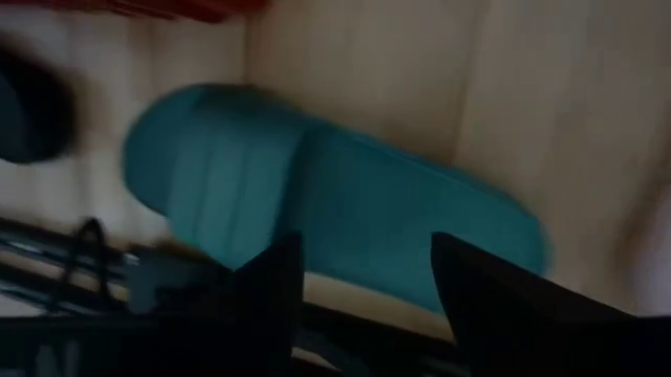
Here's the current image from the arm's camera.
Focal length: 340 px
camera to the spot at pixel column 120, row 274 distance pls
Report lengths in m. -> about 0.28 meters
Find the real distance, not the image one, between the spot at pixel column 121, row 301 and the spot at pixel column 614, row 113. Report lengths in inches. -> about 15 inches
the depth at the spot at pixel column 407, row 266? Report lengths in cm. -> about 21 centimeters
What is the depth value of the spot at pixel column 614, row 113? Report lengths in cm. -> about 17 centimeters
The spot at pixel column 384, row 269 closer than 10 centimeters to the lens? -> no
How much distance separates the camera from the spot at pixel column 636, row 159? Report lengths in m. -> about 0.17 meters
